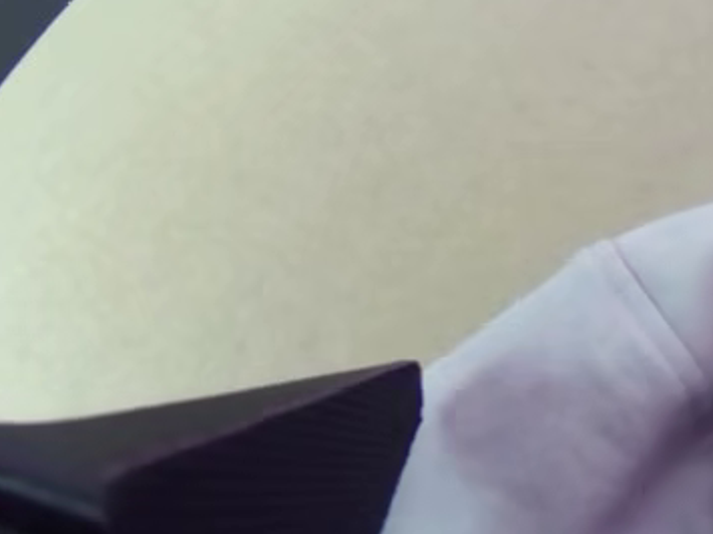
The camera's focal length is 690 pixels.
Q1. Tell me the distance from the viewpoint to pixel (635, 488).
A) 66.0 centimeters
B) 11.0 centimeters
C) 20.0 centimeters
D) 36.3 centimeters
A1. B

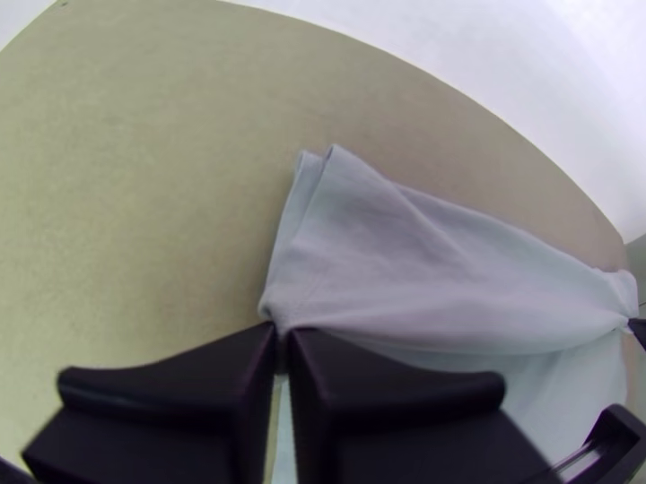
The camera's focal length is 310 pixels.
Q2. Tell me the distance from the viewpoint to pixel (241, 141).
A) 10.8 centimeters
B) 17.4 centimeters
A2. B

